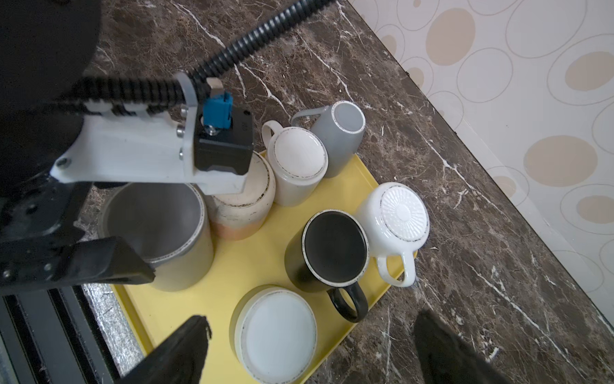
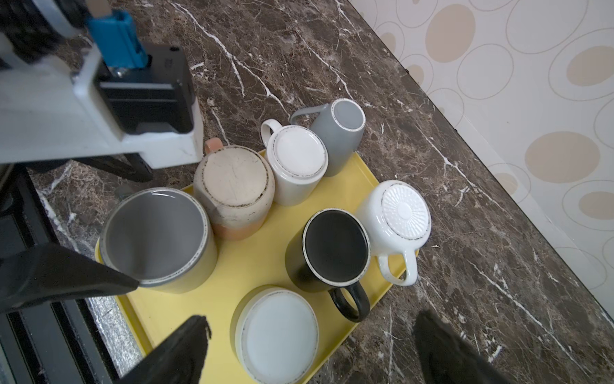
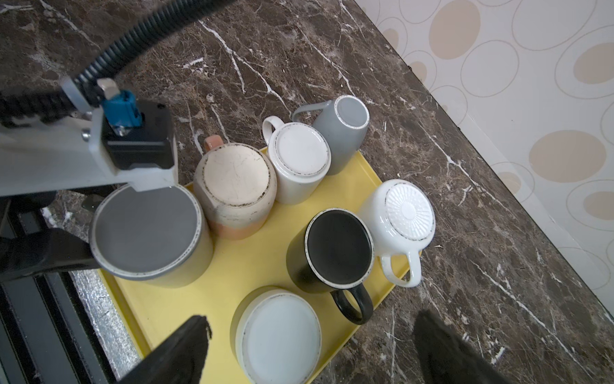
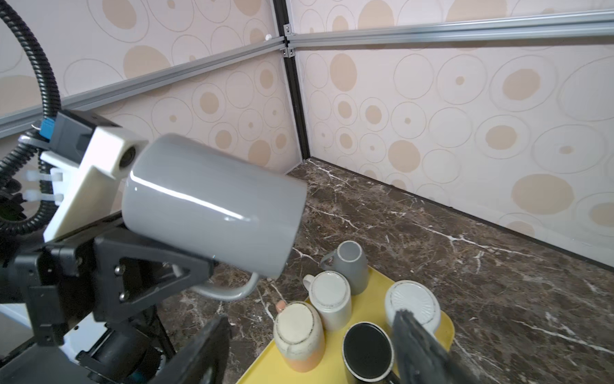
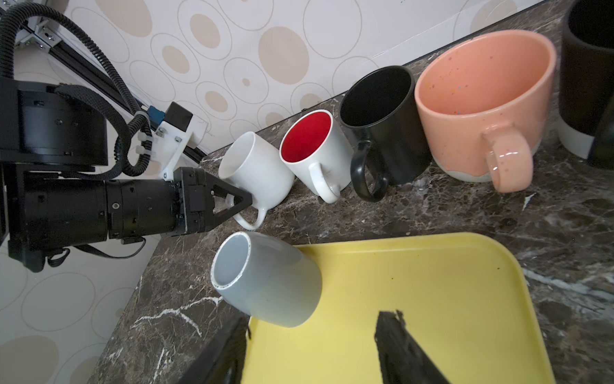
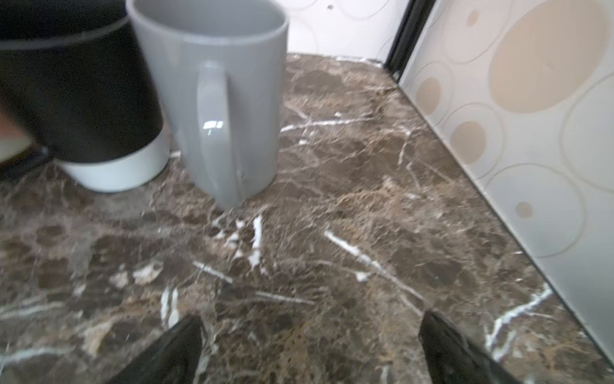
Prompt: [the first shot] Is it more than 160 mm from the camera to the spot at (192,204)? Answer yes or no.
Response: yes

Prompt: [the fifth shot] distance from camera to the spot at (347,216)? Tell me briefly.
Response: Close to 298 mm.

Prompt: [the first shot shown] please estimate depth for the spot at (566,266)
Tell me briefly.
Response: Roughly 517 mm.

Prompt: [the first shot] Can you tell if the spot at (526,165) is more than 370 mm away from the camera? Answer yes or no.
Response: yes

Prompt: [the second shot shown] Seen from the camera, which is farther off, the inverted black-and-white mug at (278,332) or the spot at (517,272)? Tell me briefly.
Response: The spot at (517,272) is the farther one.

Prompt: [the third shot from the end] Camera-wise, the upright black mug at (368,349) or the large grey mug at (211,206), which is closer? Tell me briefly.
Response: The large grey mug is in front.

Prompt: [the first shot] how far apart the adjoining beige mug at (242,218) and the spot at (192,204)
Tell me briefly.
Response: Around 53 mm.

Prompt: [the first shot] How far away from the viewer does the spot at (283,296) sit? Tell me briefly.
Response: The depth is 211 mm.

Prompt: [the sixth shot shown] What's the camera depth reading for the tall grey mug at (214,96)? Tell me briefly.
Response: Roughly 104 mm.

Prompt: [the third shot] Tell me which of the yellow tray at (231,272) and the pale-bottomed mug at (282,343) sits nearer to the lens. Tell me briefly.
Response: The pale-bottomed mug, I think.

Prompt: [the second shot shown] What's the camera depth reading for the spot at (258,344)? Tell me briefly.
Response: The depth is 191 mm.

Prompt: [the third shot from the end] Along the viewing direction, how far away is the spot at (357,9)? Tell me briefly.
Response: Looks like 606 mm.

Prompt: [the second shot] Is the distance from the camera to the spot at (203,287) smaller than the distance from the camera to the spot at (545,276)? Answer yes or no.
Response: yes

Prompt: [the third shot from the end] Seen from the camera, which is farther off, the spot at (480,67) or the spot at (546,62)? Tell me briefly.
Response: the spot at (480,67)

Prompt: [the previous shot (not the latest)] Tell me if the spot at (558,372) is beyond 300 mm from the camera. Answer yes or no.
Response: no

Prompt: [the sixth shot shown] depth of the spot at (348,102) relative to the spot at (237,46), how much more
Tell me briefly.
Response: About 200 mm further away.

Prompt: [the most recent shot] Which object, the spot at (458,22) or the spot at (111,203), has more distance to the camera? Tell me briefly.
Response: The spot at (458,22), it's more distant.

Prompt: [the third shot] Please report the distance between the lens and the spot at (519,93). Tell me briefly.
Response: Maybe 465 mm.

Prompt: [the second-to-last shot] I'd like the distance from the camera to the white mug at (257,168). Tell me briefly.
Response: About 323 mm from the camera.

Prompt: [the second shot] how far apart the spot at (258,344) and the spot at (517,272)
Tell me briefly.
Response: It comes to 513 mm.

